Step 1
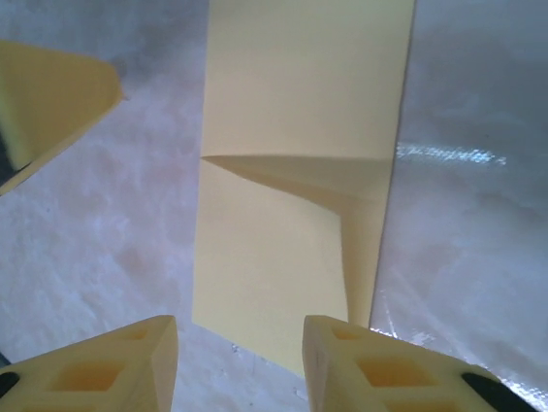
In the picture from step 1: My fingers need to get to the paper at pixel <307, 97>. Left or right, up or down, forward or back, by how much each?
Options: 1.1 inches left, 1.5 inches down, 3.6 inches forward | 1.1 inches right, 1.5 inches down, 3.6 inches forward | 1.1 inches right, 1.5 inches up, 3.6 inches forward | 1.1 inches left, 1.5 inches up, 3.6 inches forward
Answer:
1.1 inches right, 1.5 inches up, 3.6 inches forward
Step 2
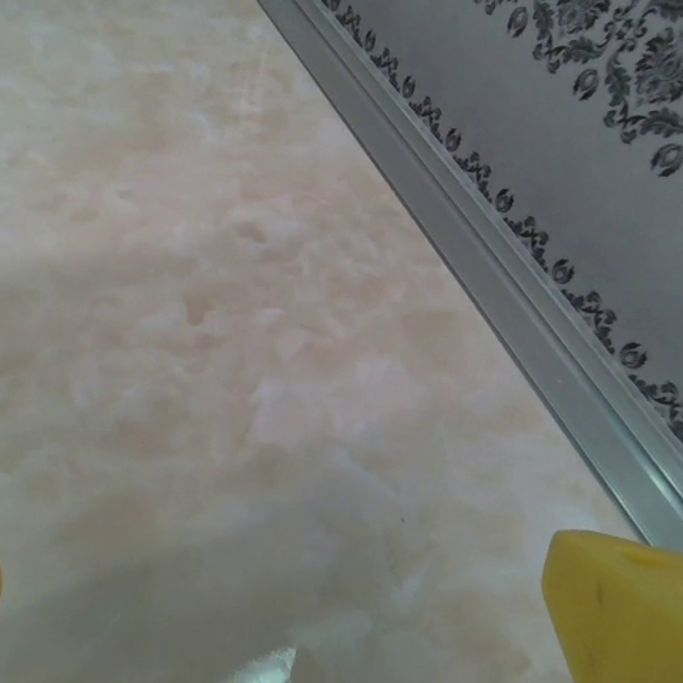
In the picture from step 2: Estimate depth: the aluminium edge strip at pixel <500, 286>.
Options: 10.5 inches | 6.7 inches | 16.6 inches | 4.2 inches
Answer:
10.5 inches
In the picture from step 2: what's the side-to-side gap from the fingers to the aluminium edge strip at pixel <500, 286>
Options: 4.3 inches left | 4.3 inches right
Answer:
4.3 inches right
